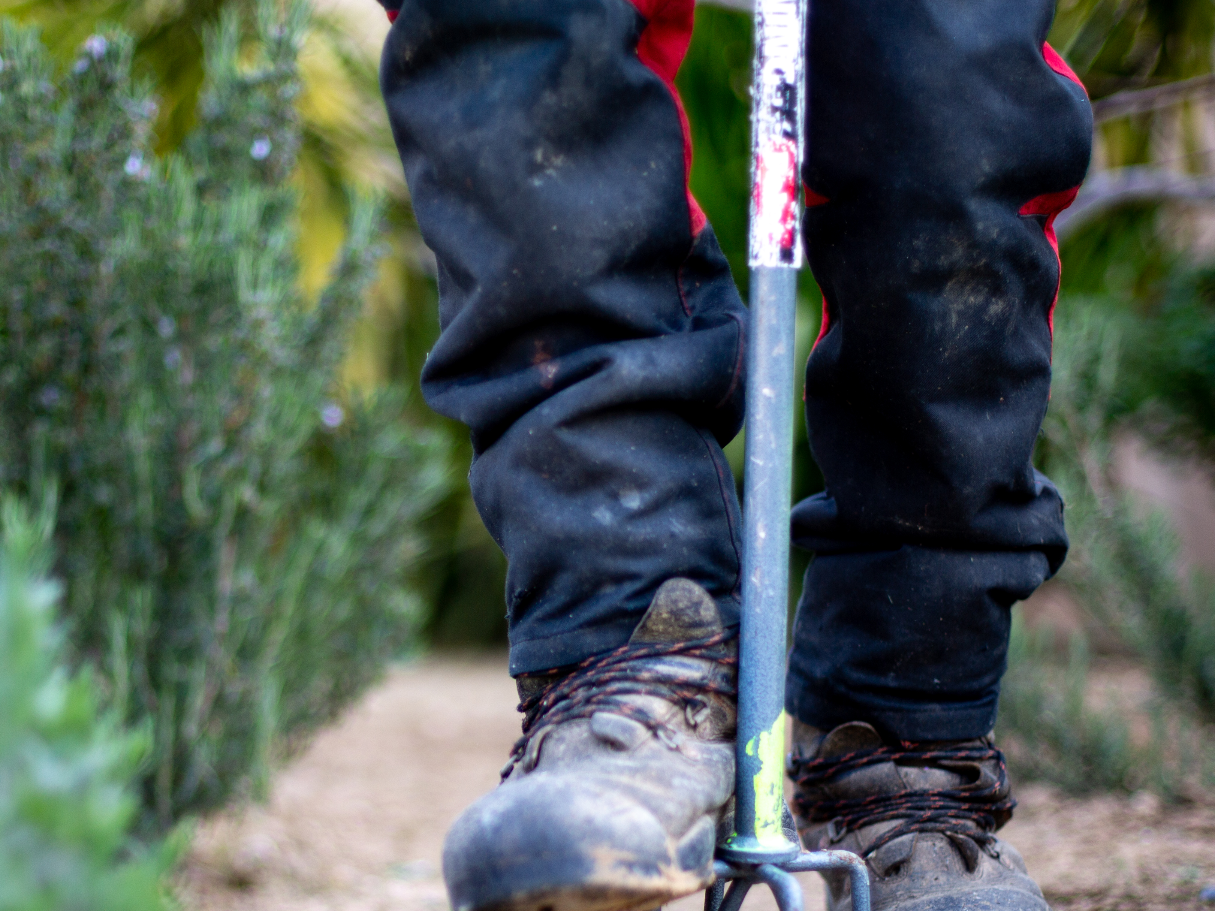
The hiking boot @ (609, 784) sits 31.8 in from the camera.
